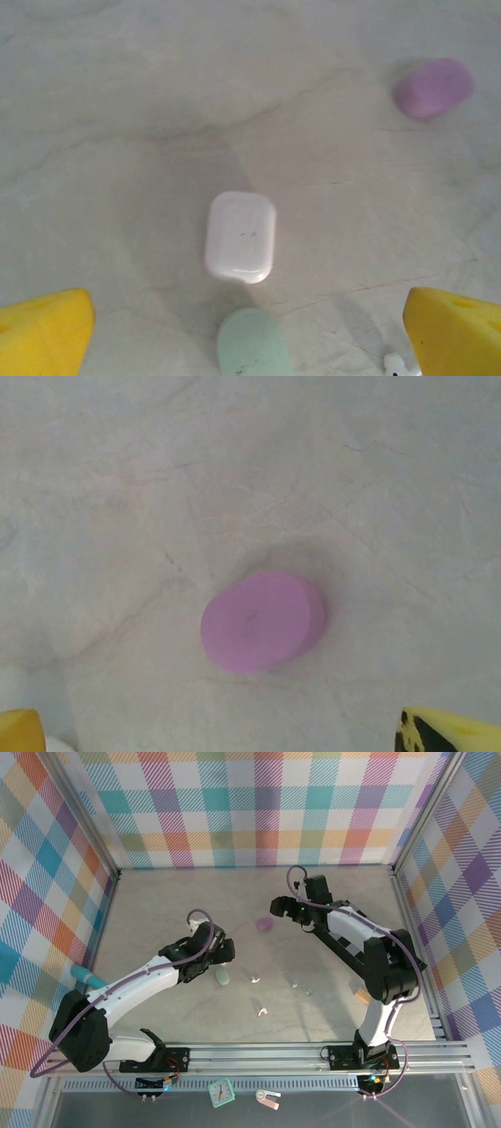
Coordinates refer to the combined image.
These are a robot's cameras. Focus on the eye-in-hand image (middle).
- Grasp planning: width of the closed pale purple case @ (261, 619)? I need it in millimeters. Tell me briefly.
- The real-world width of the closed pale purple case @ (261, 619) is close to 41 millimeters.
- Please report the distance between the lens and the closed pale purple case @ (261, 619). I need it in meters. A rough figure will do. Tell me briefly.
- In this image, the depth of the closed pale purple case @ (261, 619) is roughly 0.19 meters.
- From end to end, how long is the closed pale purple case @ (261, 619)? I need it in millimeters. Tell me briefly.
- The longest measurement of the closed pale purple case @ (261, 619) is around 60 millimeters.
